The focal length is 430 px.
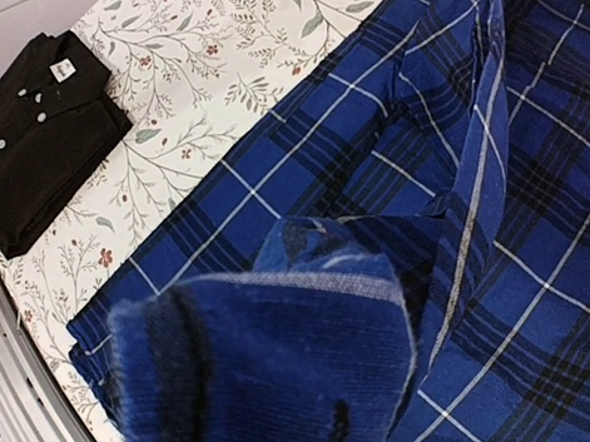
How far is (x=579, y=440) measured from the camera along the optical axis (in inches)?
8.67

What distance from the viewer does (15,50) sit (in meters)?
0.514

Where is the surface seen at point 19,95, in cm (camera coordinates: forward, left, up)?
(46.0, 36.0, 15.9)

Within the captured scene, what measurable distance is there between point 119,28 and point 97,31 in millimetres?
43

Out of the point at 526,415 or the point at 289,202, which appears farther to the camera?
the point at 289,202

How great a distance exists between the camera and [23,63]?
1.602 ft

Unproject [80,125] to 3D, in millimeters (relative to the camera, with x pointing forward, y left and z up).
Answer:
(425, 238, 103)

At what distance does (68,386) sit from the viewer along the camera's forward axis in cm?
37.0

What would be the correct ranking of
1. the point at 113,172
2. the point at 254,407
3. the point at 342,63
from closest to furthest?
the point at 254,407, the point at 342,63, the point at 113,172

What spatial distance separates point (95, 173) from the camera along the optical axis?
1.421ft

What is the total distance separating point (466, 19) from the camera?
33.8 centimetres

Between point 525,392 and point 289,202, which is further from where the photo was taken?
point 289,202

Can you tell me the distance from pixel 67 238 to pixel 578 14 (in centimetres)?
57.8

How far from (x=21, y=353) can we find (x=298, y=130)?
385 mm

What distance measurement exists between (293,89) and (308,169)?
8.9 centimetres

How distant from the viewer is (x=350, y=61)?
377mm

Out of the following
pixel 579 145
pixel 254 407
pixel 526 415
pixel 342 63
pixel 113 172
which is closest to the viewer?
pixel 254 407

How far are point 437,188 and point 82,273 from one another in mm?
350

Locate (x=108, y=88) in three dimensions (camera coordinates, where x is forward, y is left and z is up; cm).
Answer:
(46.7, 22.7, 15.9)

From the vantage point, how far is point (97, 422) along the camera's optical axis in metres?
0.352

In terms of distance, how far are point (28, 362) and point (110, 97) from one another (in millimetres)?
323

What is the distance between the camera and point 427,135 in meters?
0.343
